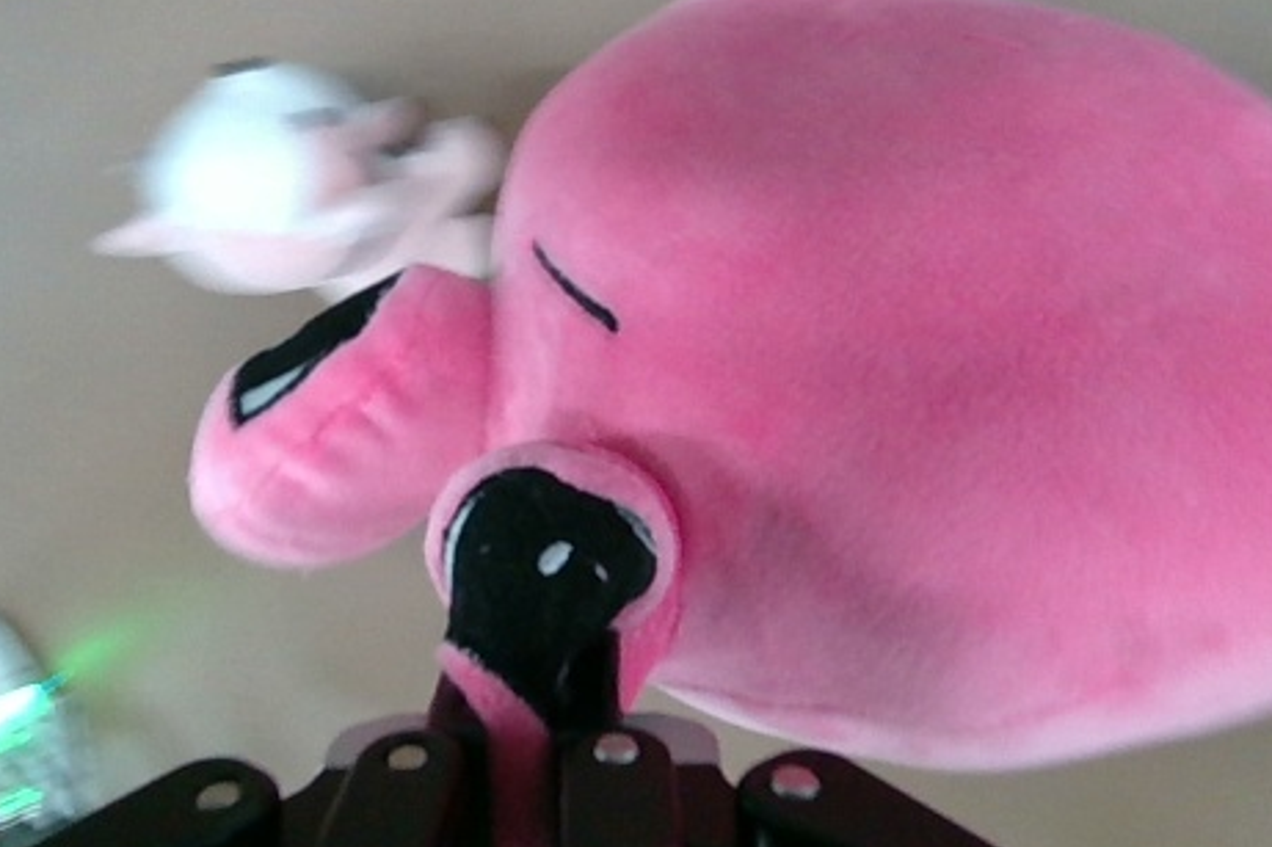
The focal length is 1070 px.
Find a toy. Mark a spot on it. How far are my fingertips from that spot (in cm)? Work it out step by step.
Where the fingertips would meet: at (537, 666), depth ≈ 16.4 cm
Toy: at (928, 368), depth ≈ 15.8 cm
Ahead = object depth − fingertip depth = 15.8 − 16.4 = -0.6 cm
Right of the fingertips ≈ 5.8 cm
Down from the fingertips ≈ -4.6 cm
Straight-line distance = √(ahead² + right² + down²) = √((-0.6)² + 5.8² + (-4.6)²) = 7.4 cm
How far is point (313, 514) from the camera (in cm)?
16.4
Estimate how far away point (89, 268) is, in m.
0.82
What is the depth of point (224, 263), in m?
0.50
